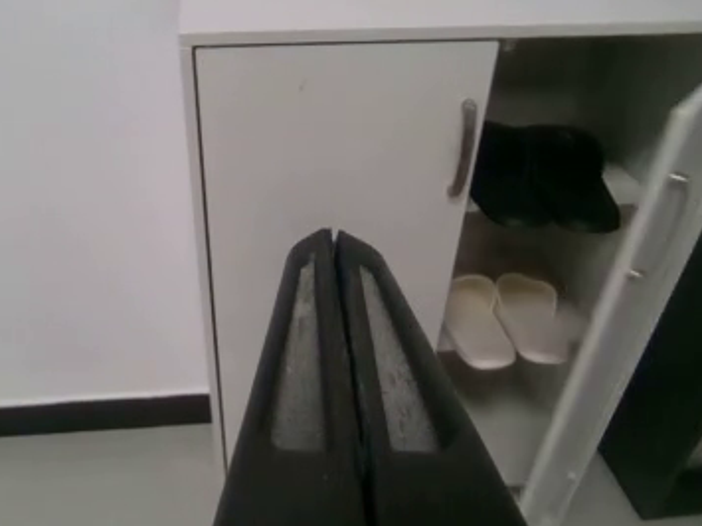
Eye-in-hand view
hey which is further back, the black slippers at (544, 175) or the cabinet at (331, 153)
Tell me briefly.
The black slippers are further.

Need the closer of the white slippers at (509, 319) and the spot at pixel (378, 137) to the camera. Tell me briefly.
The spot at pixel (378, 137), it seems.

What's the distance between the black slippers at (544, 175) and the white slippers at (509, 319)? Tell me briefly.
It comes to 20.3 centimeters.

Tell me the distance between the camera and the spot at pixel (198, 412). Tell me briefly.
Its depth is about 105.8 centimeters.

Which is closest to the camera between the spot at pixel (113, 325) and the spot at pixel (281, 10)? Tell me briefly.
That would be the spot at pixel (281, 10).

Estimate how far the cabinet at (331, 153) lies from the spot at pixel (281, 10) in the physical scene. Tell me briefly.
That's roughly 11.7 centimeters.

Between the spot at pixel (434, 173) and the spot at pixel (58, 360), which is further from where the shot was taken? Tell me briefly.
The farther one is the spot at pixel (58, 360).

